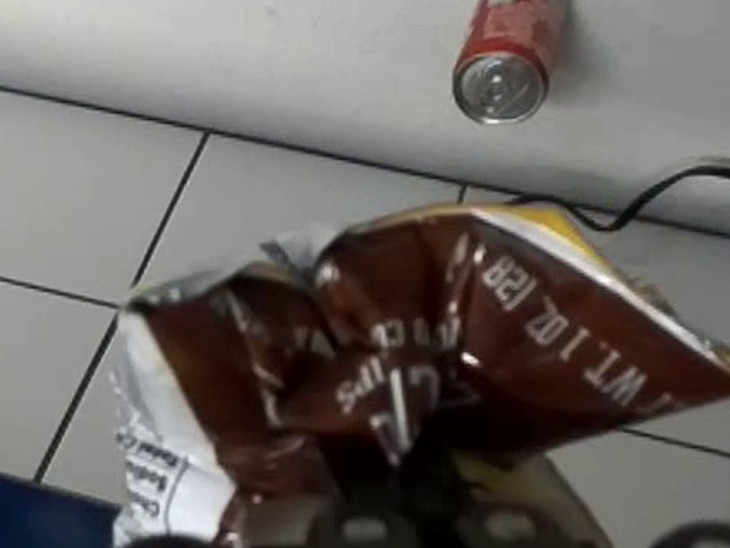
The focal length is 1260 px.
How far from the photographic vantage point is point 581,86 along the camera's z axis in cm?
87.7

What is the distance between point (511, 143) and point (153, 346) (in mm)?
780

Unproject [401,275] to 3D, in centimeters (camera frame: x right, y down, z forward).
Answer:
(0.4, 0.0, 15.6)

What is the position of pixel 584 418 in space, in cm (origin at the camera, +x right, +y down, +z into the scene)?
(2.5, 1.7, 15.3)

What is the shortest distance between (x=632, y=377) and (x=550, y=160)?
774mm

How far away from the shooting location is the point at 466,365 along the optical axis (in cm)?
15.3

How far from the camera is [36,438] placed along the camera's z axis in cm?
72.0

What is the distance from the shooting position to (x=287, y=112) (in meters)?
0.937

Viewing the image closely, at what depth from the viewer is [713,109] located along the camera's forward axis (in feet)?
2.840

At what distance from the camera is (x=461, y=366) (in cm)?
15.3

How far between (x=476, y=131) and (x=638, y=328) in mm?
768

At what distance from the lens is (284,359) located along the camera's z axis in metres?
0.151

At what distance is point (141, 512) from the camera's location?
0.156 m

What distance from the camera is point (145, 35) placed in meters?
0.920

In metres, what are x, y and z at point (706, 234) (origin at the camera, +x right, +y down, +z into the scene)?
(0.230, -0.025, 0.932)

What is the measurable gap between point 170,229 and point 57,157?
0.118 meters
